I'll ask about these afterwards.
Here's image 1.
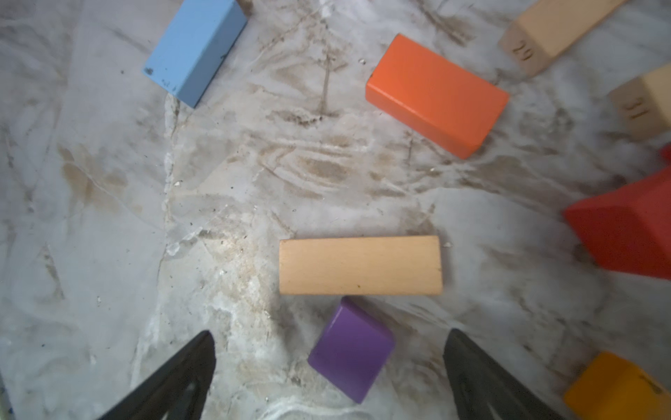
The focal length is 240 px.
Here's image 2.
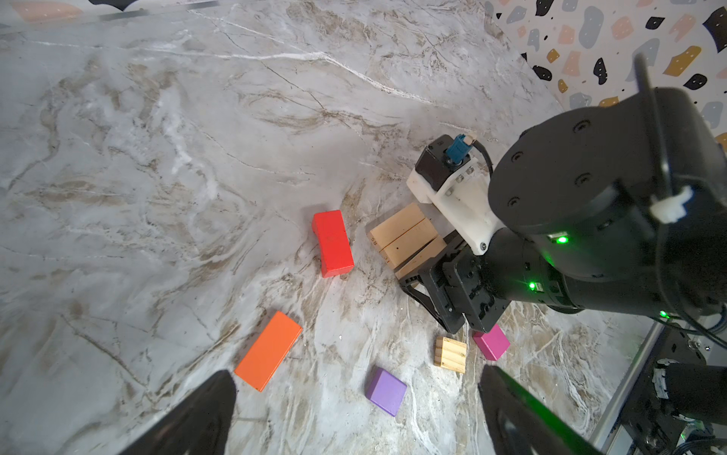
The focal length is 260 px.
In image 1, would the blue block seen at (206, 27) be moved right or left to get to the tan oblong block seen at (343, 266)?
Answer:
right
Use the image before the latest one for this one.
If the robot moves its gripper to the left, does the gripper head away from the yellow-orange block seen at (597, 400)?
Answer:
yes
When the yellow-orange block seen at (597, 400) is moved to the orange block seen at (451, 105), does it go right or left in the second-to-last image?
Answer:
left
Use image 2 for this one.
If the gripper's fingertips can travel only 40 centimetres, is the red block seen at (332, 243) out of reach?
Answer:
no
